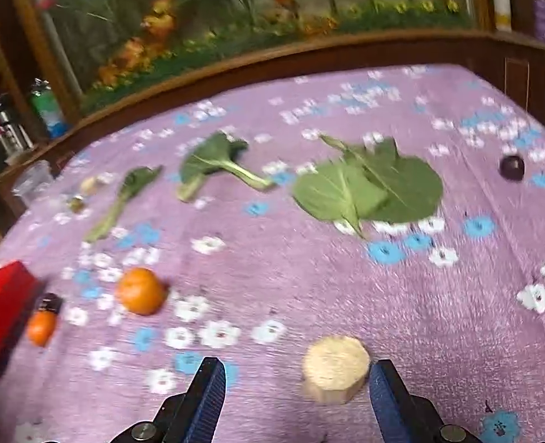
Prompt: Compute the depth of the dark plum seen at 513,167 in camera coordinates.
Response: 25.1 cm

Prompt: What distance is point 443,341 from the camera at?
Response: 16.7 cm

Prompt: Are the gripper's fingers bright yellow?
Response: No, they're black.

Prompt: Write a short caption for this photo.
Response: A robot gripper reaches over a flowered tablecloth scattered with small pieces of produce and green leaves.

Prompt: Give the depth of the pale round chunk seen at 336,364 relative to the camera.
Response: 15.3 cm

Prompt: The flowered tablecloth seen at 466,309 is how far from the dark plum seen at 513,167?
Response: 16.3 cm

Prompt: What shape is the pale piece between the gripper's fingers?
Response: A short, rough cylinder

